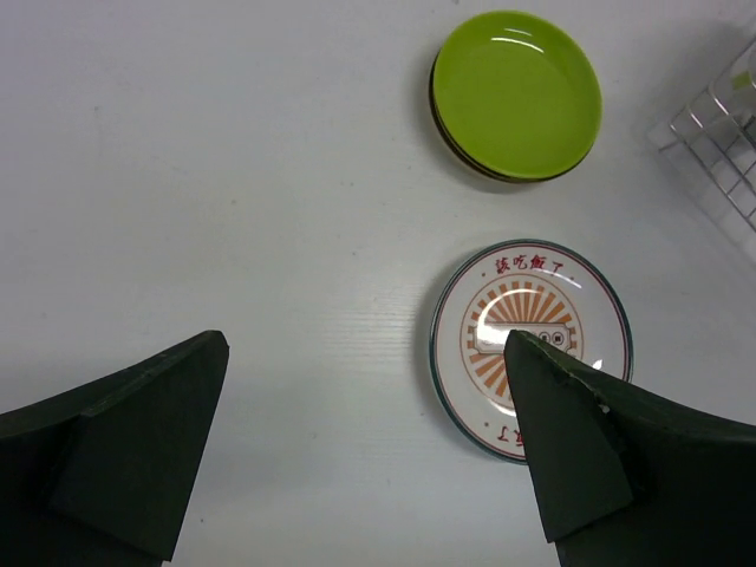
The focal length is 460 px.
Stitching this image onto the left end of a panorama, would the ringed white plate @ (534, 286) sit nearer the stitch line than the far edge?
Yes

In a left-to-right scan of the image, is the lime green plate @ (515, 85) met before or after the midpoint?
After

